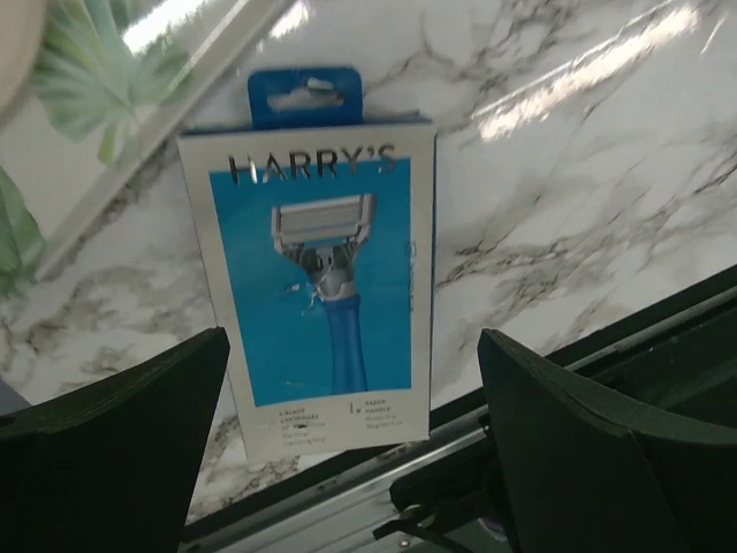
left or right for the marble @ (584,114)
Right.

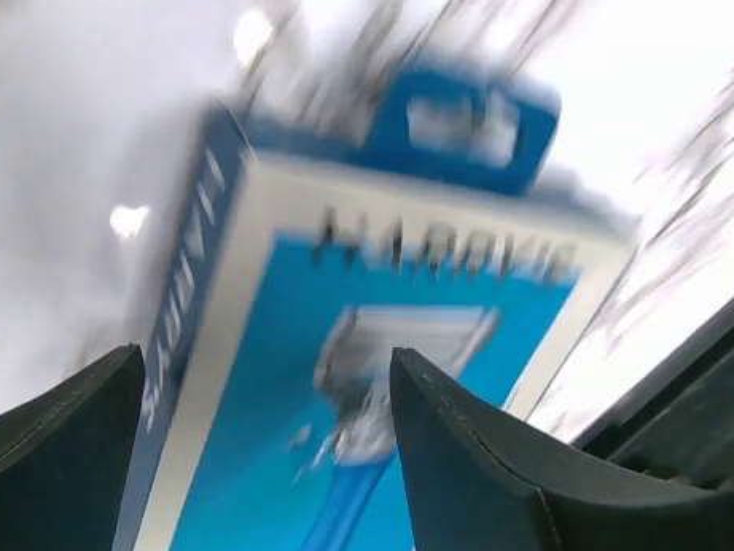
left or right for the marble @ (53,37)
Left.

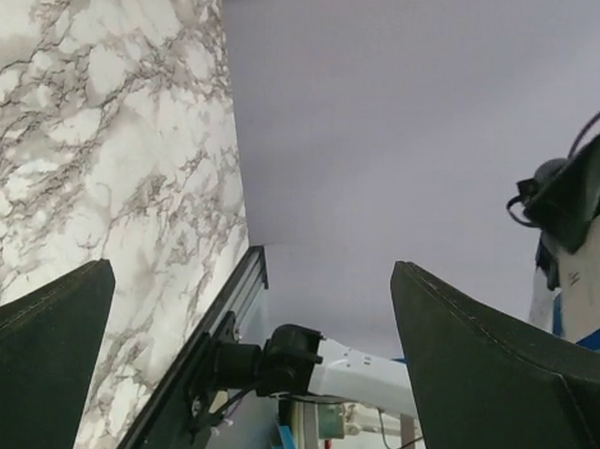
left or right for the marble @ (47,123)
Left.

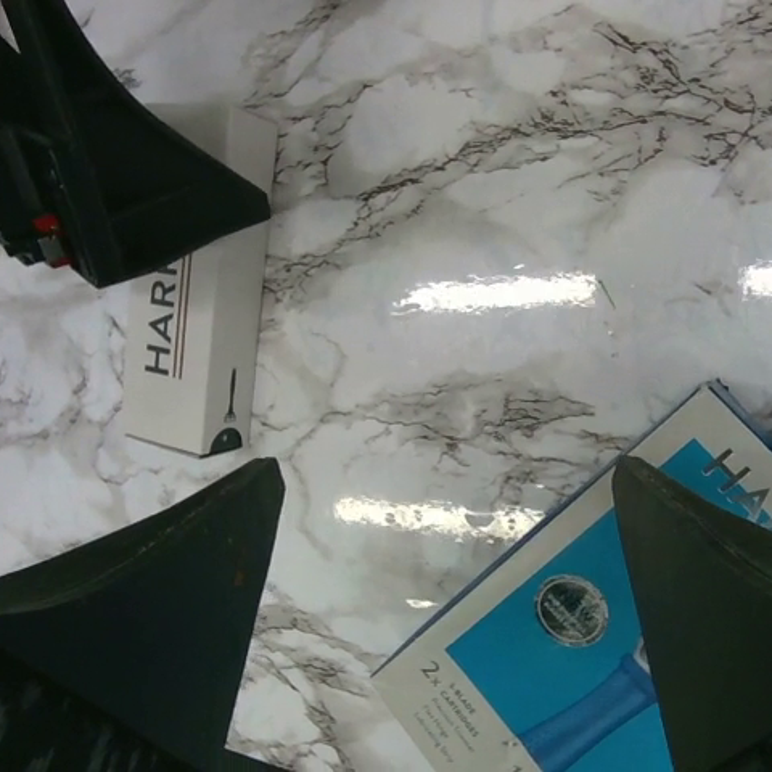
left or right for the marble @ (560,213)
Right.

